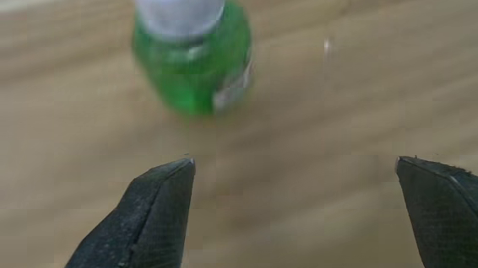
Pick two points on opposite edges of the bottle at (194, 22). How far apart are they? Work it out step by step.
True span ~ 4.0 cm
Edges: (133, 31), (245, 16)
Span in pixels = sqrt((245 - 133)**2 + (31 - 16)**2) = 113 px
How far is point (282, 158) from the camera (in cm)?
13.6
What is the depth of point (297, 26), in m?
0.169
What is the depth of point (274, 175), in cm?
13.2
